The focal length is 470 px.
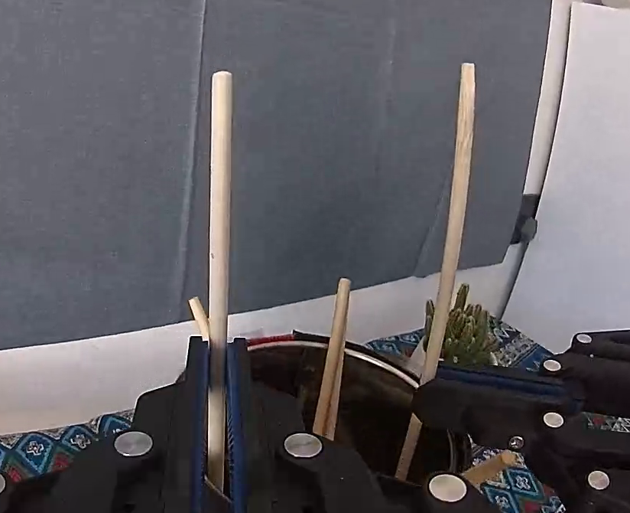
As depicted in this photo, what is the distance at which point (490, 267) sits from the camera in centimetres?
79.2

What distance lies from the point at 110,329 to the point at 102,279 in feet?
0.180

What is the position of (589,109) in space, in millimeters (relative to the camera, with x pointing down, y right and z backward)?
(-240, 493, -695)

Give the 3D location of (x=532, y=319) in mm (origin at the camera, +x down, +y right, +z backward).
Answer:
(122, 428, -844)

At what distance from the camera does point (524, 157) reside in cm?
72.7

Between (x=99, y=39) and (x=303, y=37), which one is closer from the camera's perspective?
(x=99, y=39)

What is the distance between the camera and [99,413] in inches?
16.88

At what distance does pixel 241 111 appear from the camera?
0.390 metres

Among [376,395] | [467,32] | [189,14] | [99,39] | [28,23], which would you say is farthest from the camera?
[467,32]

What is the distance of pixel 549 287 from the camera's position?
81.0cm

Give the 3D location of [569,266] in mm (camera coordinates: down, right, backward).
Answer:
(23, 470, -773)

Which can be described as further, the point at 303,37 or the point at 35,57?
the point at 303,37

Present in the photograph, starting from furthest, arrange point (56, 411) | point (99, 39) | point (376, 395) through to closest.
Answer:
1. point (56, 411)
2. point (99, 39)
3. point (376, 395)

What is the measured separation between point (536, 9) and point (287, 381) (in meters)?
0.707

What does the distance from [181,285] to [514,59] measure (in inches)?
22.19

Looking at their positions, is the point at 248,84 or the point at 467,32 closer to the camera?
the point at 248,84

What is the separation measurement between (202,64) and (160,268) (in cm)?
18.3

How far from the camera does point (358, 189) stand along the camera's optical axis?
20.20 inches

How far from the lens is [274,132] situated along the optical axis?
0.418 metres

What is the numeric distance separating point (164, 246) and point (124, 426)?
0.161 m

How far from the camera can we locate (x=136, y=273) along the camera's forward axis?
1.293 ft

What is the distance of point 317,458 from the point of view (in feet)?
0.267

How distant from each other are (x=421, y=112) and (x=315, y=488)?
1.677ft
